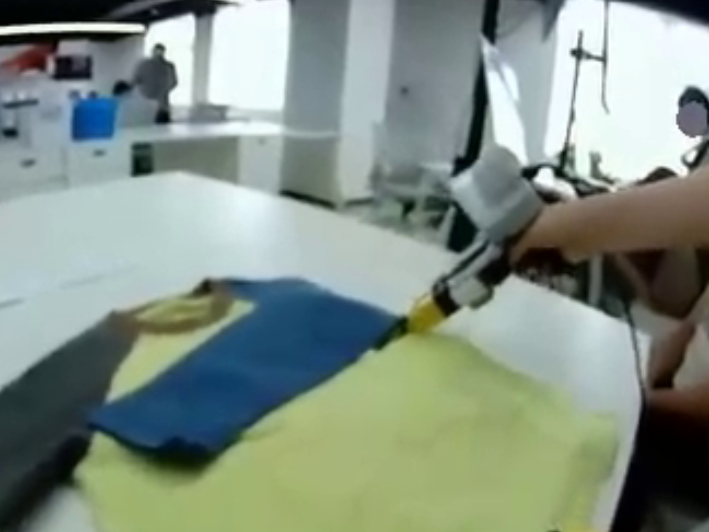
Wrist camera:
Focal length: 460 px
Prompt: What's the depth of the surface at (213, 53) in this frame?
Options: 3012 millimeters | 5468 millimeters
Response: 5468 millimeters

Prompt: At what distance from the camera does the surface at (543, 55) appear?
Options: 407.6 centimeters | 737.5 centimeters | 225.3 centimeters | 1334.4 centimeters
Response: 407.6 centimeters

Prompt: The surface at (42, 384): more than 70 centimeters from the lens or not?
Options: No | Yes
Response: No

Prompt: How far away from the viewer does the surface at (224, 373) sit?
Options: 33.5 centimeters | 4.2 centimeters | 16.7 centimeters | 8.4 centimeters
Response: 33.5 centimeters

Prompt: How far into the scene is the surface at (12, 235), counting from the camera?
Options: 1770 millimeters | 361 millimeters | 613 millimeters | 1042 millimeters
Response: 613 millimeters

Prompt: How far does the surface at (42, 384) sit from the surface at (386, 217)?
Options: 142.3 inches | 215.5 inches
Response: 142.3 inches

